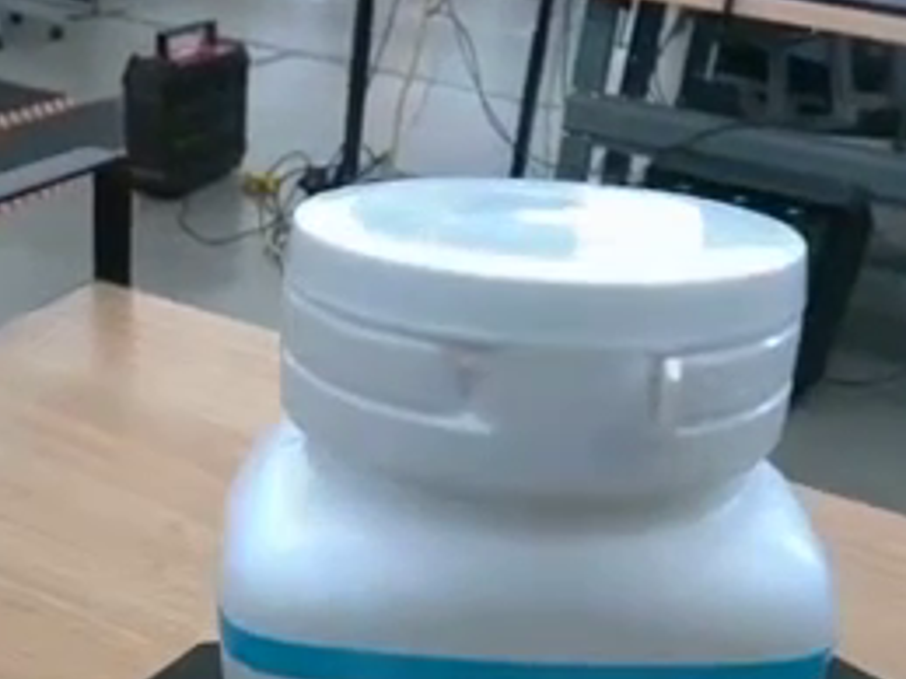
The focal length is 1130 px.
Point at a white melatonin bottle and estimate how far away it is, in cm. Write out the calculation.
Position in the image: (522, 635)
Opposite edges: (222, 651), (834, 651)
Apparent size = 834 − 222 = 612 px
Physical size ≈ 4.8 cm
Depth = focal length × physical size ÷ apparent size = 1130 × 4.8 ÷ 612 = 8.9 cm
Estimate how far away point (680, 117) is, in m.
2.719
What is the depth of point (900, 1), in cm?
246.6
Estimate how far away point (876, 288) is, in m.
3.155
